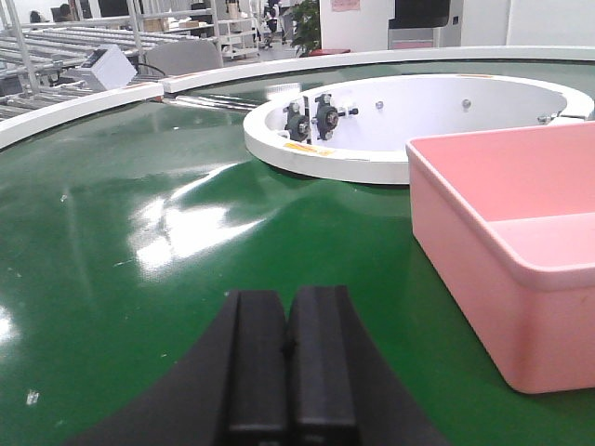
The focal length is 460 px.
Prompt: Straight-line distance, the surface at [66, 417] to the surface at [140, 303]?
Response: Straight line: 121 mm.

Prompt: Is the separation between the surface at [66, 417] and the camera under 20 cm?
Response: no

